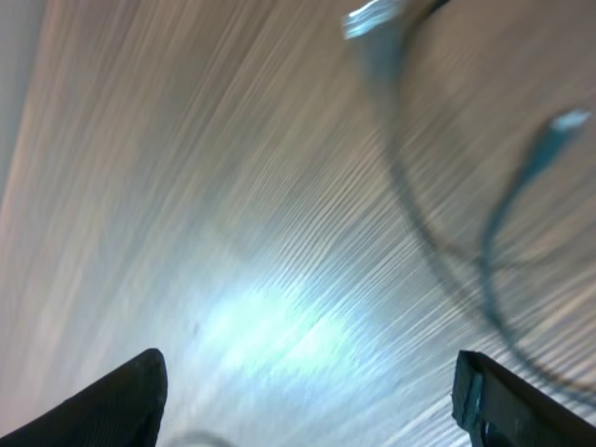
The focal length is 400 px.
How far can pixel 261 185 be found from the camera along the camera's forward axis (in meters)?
0.306

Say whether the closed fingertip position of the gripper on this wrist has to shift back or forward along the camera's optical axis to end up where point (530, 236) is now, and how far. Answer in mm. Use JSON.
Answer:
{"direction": "forward", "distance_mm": 118}

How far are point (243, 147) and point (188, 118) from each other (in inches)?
2.46

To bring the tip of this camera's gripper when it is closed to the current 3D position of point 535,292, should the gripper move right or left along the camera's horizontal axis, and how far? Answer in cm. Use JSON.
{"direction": "right", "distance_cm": 12.8}

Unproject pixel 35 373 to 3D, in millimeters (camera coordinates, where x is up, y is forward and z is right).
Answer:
(-206, 566, -360)

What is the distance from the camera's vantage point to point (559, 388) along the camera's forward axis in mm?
217

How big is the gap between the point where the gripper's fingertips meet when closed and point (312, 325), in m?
0.211

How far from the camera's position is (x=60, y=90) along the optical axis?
0.426m

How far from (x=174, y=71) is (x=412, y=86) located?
202 millimetres

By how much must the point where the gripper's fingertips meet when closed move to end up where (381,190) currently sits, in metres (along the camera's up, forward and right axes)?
(0.056, 0.160, 0.049)

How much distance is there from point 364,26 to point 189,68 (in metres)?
0.151

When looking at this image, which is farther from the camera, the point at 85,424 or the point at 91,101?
the point at 91,101

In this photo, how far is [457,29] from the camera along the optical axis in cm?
21.6

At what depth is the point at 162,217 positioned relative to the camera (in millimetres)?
372

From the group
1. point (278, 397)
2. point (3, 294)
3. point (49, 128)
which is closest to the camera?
point (278, 397)

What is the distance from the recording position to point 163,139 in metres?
0.355

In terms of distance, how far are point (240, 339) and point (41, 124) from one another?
33.2 centimetres

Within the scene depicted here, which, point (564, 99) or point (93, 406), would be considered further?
point (564, 99)

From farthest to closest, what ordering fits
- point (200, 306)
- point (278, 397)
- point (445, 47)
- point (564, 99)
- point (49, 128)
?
point (49, 128)
point (200, 306)
point (278, 397)
point (445, 47)
point (564, 99)

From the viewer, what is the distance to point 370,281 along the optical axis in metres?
0.269

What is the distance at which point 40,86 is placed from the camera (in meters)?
0.444

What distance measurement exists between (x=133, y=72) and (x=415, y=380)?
0.341 m

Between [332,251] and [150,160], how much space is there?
19.4 centimetres

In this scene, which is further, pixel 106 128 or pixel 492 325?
pixel 106 128

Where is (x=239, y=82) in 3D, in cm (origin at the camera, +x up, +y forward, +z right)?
(10.5, 30.1, -4.3)

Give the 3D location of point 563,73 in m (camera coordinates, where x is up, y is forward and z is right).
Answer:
(0.075, 0.194, 0.133)

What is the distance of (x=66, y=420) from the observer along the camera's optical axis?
0.206ft
